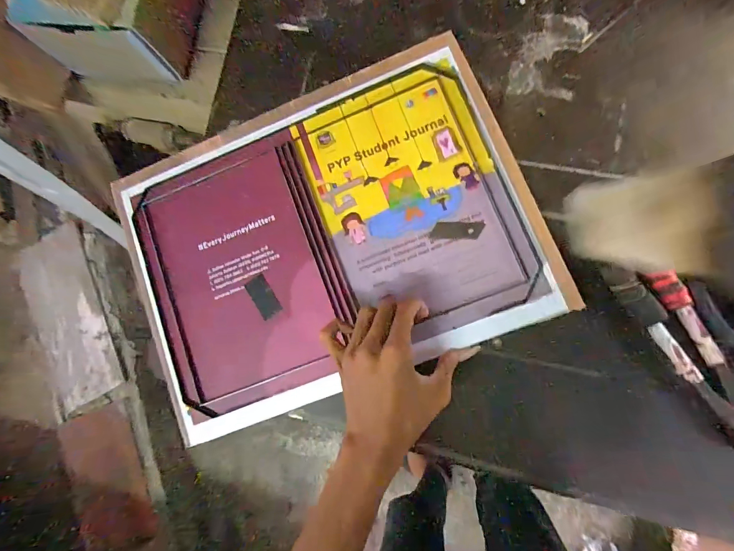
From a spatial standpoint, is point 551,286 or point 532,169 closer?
point 551,286

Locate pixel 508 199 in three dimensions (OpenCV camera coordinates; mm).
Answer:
(142, -76, 352)

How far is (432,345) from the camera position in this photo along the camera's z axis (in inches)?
13.50

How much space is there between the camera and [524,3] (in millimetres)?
390

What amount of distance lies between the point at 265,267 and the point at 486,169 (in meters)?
0.25

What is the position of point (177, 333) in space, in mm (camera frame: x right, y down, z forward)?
(-208, 64, 387)

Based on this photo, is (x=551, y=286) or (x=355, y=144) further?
(x=355, y=144)

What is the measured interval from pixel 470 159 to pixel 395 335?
0.656 feet

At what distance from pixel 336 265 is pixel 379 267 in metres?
0.05

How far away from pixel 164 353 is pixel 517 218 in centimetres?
39.8

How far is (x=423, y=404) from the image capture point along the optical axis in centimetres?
30.2

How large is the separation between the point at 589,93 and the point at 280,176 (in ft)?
1.12

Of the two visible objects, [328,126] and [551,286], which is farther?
[328,126]

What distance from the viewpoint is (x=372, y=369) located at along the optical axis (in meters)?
0.29

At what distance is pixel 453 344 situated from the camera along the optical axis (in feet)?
1.14

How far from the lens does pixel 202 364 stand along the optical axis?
380 mm

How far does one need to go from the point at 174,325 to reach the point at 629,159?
515mm

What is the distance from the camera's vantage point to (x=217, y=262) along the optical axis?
1.267 feet

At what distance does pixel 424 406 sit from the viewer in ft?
0.99

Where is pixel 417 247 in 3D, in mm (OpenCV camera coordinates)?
(52, -29, 362)

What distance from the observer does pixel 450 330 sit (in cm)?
34.8
